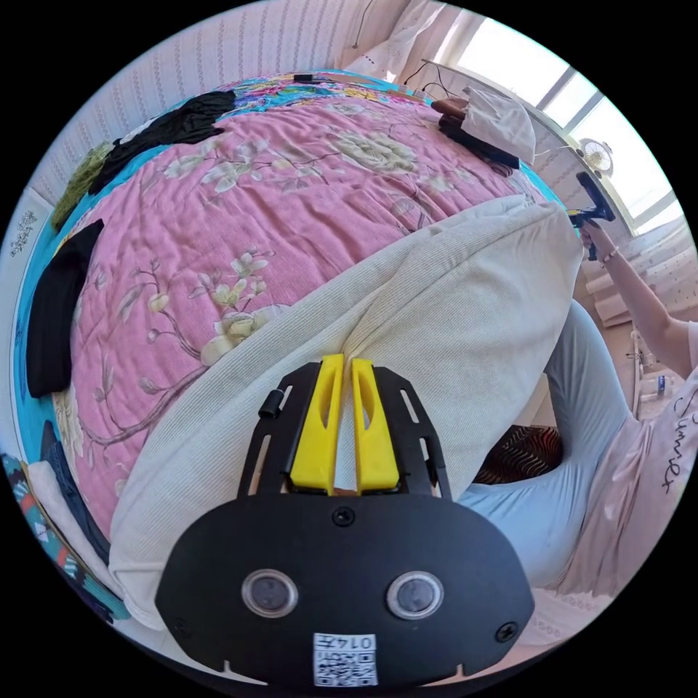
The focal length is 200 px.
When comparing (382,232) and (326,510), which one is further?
(382,232)

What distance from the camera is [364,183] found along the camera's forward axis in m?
0.301

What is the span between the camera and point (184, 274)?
20.8cm

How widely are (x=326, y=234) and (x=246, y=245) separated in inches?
4.46

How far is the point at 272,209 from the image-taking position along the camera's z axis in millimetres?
255

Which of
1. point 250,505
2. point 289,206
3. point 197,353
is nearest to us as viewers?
point 250,505

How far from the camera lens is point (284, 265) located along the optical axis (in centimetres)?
23.5

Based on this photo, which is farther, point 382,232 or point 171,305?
point 382,232

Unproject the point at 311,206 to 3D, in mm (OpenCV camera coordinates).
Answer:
(-64, -236, 268)

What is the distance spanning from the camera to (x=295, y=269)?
23.6 cm

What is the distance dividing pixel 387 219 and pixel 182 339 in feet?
1.103

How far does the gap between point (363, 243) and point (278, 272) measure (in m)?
0.122

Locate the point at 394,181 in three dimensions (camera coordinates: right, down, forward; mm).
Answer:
(82, -344, 311)

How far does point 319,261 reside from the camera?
246 millimetres

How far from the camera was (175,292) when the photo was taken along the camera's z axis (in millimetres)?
201

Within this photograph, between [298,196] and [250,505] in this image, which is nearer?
[250,505]

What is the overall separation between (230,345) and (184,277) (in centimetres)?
13.3

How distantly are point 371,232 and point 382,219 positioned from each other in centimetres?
3.9

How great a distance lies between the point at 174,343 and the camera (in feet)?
0.616

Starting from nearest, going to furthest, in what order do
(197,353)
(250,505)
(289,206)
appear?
1. (250,505)
2. (197,353)
3. (289,206)

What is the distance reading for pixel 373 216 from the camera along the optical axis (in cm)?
28.1

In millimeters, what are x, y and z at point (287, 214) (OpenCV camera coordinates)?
(-98, -216, 258)

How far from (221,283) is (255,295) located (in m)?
0.053
